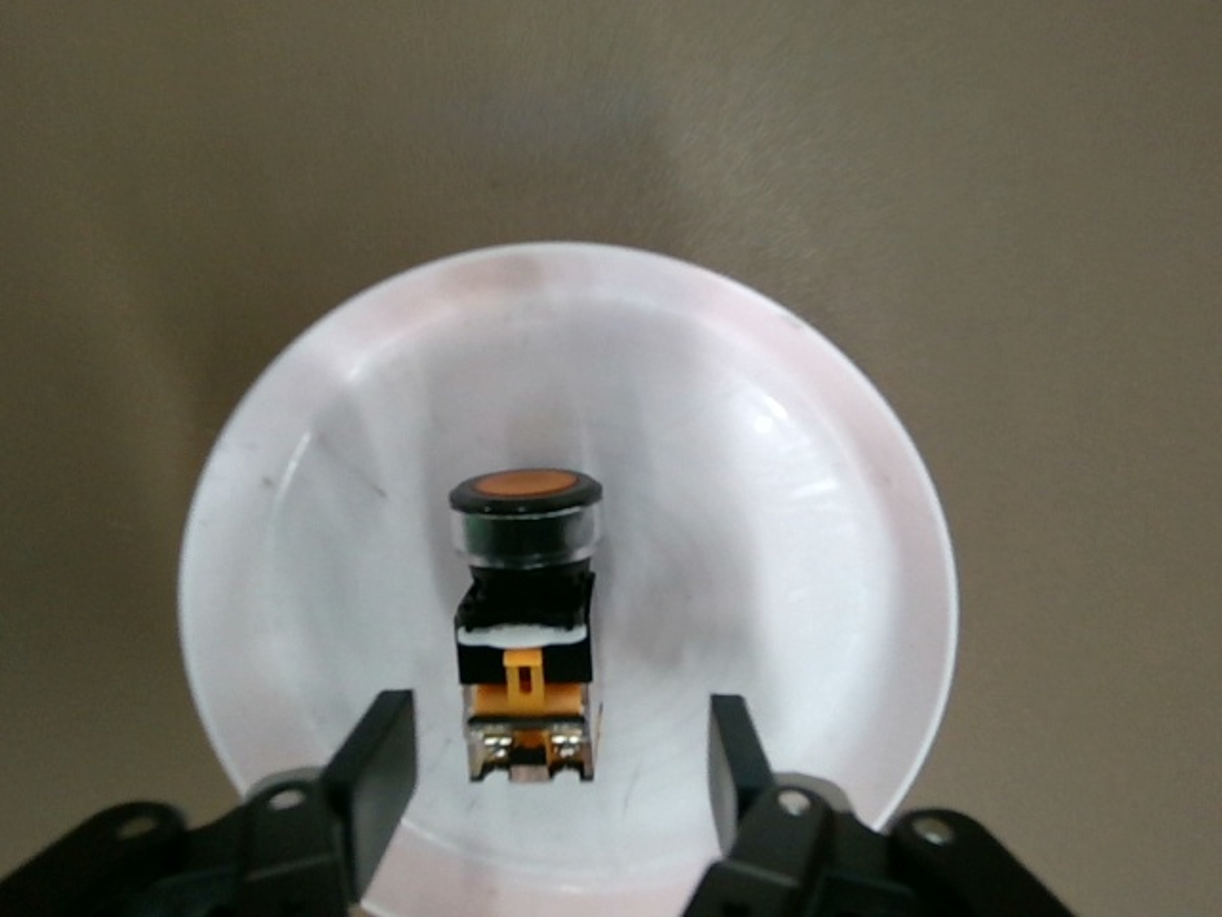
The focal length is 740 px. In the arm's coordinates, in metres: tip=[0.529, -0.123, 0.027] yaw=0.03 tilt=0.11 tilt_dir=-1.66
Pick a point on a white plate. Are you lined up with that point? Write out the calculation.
White plate: pixel (774, 564)
Where the gripper would land: (567, 730)
Error right in the picture: about 0.051 m
Error up in the picture: about 0.027 m
Picture right, in the arm's axes = (cos(yaw), sin(yaw)) = (cos(0.03), sin(0.03)) = (1.000, 0.030)
Picture up, in the arm's axes = (-sin(yaw), cos(yaw)) = (-0.030, 1.000)
Move = error right * picture right + error up * picture up = 0.051 * (1.000, 0.030) + 0.027 * (-0.030, 1.000) = (0.050, 0.029) m
Target = tip + move = (0.529, -0.123) + (0.050, 0.029) = (0.579, -0.094) m
Distance to move = sqrt(0.050^2 + 0.029^2) = 0.058 m
Lined up (within 0.02 m)? 0.058 >= 0.02, so no
